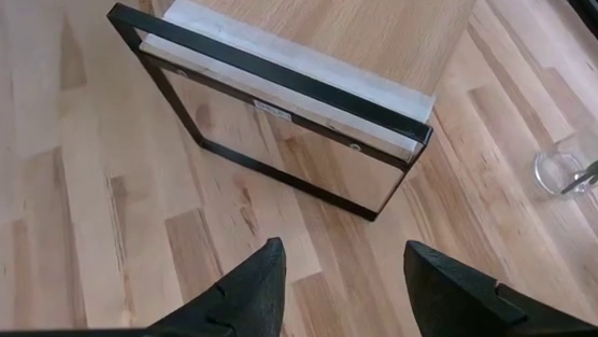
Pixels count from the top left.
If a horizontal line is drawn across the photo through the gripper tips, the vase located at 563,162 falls above it.
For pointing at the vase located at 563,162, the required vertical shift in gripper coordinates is down.
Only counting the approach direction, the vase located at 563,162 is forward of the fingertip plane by 25 cm.
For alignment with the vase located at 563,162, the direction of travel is right.
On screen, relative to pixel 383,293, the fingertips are higher.
